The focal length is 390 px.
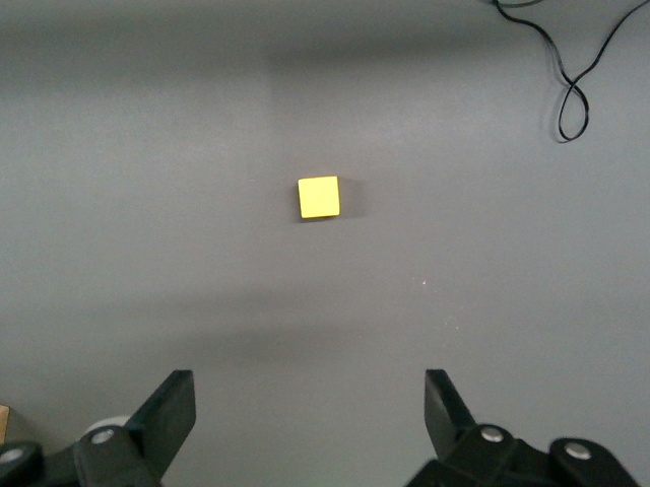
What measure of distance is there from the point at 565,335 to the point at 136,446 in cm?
63.2

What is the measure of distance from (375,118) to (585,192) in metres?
0.313

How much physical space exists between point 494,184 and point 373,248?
19.1 cm

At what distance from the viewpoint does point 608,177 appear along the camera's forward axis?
21.32 inches

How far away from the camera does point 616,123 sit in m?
0.529

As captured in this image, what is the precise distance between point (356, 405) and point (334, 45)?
20.90 inches

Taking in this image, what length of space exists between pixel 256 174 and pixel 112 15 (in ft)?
0.940

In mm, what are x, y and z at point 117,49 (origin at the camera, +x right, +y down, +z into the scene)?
(-290, -270, 536)

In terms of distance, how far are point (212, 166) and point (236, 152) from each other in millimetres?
40

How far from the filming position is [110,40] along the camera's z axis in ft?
1.754

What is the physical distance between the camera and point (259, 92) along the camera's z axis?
1.771 feet

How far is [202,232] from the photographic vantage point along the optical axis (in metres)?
0.578

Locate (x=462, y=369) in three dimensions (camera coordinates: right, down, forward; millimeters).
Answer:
(207, 191, 600)

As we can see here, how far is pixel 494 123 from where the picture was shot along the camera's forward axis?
1.755ft

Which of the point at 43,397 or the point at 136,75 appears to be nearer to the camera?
the point at 136,75

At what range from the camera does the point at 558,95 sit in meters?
0.526

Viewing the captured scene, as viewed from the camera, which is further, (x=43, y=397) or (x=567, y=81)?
(x=43, y=397)

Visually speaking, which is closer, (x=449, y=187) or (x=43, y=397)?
(x=449, y=187)

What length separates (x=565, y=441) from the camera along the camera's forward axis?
0.330 feet

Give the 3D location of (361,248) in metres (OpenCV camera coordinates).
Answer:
(0.048, 0.004, 0.572)

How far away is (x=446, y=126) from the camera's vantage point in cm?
53.8
